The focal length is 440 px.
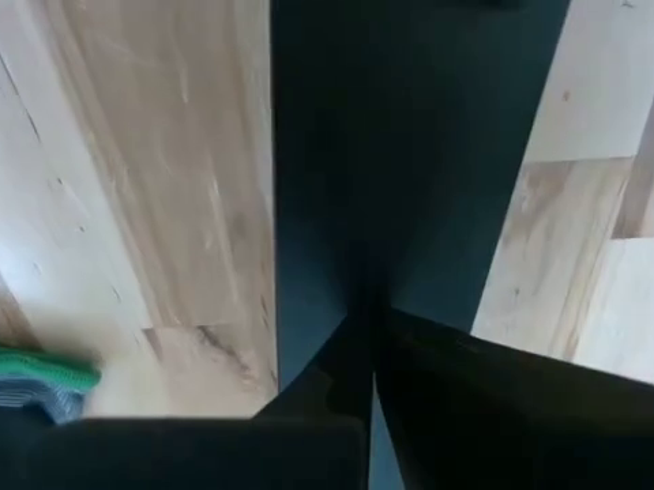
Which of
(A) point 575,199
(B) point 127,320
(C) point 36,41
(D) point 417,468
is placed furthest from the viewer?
(B) point 127,320

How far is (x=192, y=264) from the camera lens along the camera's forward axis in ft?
0.528

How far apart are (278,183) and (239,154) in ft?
0.050

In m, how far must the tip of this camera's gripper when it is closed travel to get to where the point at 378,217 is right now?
0.041

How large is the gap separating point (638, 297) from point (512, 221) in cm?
6.6

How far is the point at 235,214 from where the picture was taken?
0.150m

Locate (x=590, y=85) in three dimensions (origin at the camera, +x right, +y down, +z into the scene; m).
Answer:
(0.077, -0.047, 0.128)

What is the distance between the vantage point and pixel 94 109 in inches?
5.18

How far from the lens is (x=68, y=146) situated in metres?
0.137

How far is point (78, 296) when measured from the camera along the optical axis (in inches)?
6.62

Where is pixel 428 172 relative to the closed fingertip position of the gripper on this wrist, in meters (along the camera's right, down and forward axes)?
(0.020, -0.041, 0.023)

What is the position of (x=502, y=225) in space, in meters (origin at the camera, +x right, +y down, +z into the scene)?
(0.059, -0.007, 0.149)

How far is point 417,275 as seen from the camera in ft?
0.486

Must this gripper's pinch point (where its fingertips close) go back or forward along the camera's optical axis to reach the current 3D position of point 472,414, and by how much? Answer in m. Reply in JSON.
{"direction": "back", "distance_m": 0.050}

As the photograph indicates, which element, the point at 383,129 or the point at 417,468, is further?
the point at 383,129

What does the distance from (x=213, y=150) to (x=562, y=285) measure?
0.444 feet

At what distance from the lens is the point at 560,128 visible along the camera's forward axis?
0.442 feet

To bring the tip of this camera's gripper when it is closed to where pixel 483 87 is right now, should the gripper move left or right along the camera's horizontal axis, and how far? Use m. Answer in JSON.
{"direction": "right", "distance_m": 0.033}

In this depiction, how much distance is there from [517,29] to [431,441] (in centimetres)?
10.7

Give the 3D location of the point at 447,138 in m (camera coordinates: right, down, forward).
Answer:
(0.035, -0.031, 0.128)

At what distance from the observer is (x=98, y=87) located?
0.421 ft

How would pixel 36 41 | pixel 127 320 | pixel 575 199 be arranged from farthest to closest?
1. pixel 127 320
2. pixel 575 199
3. pixel 36 41

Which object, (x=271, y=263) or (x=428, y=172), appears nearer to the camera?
(x=428, y=172)

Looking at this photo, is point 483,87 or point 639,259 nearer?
point 483,87

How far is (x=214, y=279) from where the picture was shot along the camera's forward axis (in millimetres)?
164

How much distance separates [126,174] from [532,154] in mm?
130

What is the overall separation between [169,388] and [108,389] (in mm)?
28
